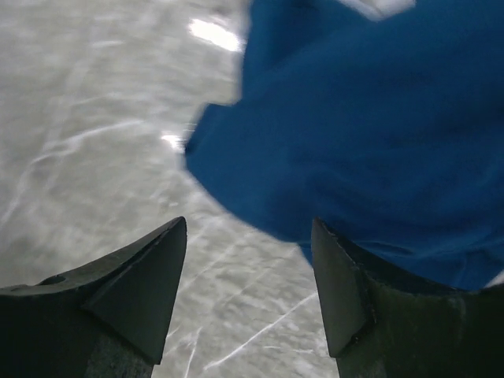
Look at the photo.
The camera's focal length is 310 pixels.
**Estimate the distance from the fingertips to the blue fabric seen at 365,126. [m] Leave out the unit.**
0.078

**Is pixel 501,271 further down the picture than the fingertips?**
yes

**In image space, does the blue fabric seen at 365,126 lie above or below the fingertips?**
above

